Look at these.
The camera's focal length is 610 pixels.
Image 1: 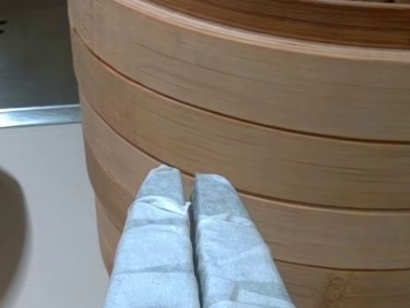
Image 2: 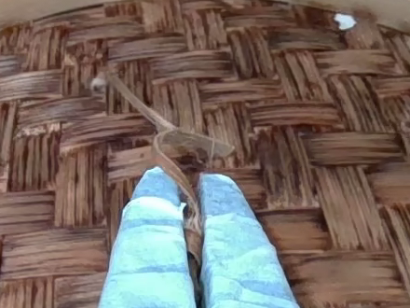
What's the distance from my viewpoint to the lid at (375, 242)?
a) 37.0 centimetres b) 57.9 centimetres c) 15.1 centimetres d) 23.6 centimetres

c

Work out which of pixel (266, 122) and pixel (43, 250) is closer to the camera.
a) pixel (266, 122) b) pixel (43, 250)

b

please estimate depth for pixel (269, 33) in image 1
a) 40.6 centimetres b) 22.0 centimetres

b

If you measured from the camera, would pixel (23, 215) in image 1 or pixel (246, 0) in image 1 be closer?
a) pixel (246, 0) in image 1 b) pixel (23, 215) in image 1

a

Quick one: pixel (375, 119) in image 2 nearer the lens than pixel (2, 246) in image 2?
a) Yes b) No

b

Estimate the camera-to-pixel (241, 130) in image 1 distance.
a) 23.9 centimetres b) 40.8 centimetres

a

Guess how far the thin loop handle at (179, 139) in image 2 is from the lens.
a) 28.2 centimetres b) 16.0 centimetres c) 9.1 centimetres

b

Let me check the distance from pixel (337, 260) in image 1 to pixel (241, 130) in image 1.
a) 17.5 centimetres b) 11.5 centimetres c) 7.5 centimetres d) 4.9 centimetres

c

